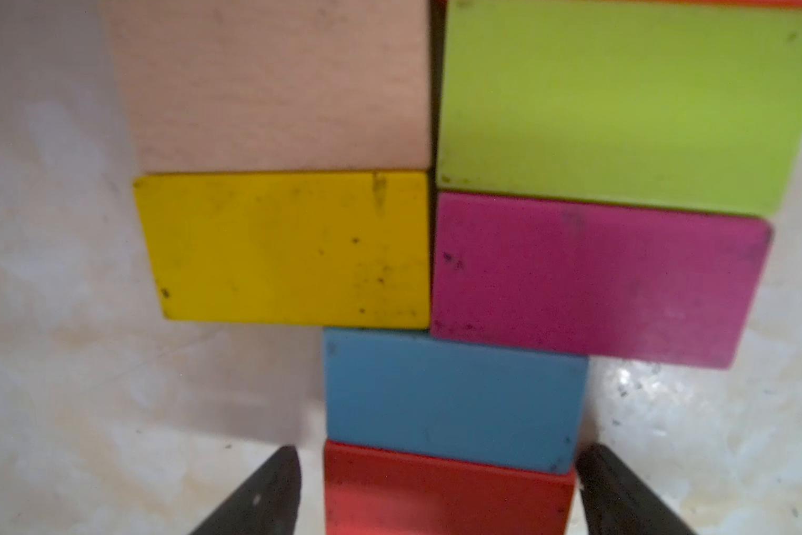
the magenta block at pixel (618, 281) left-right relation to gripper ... right
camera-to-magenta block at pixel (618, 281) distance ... 2.6 inches
